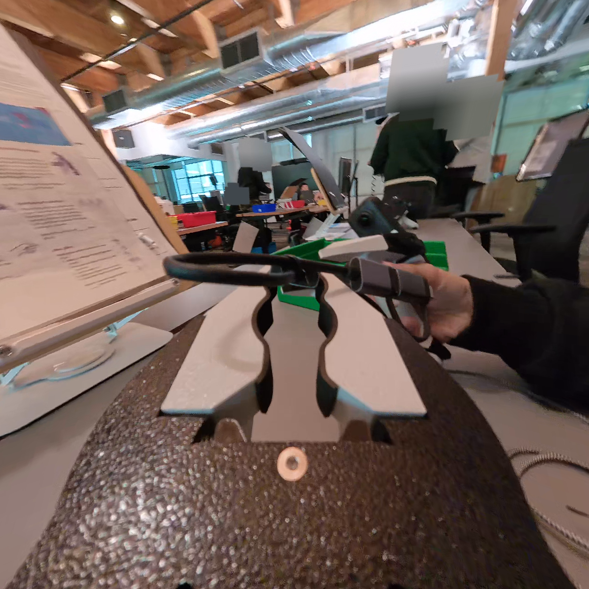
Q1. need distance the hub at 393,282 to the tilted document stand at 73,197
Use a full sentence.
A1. The real-world distance between the hub at 393,282 and the tilted document stand at 73,197 is approximately 41.2 centimetres.

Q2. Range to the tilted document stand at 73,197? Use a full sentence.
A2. The distance between the lens and the tilted document stand at 73,197 is 32.6 centimetres.

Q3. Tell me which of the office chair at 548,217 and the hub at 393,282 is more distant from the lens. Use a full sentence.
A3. Seen from the camera, of the office chair at 548,217 and the hub at 393,282 the further one is the office chair.

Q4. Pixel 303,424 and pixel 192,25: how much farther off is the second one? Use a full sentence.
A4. The front-to-back separation from pixel 303,424 back to pixel 192,25 is 313.9 centimetres.

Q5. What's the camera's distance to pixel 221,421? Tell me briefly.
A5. The z-distance from the camera to pixel 221,421 is 6.1 centimetres.

